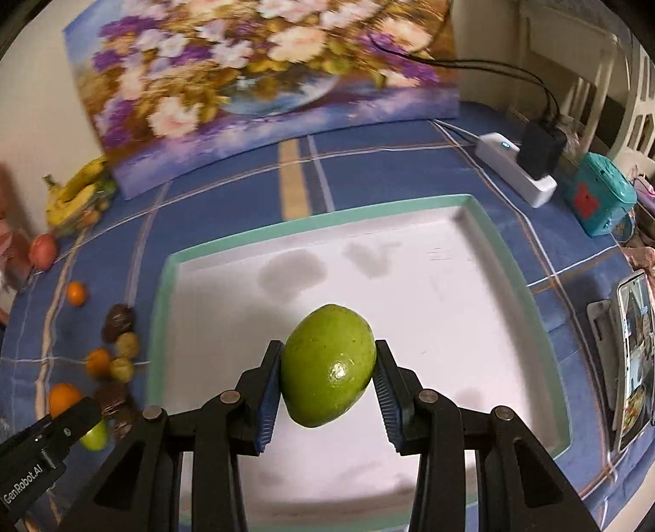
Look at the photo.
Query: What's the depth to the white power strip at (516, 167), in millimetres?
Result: About 237 millimetres
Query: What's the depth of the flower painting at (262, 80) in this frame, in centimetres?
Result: About 28.5 centimetres
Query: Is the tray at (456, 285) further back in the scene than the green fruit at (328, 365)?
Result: Yes
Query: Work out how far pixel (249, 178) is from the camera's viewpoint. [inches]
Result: About 12.1 inches
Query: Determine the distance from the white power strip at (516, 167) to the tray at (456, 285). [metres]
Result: About 0.184 metres
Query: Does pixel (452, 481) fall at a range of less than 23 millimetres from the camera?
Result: No
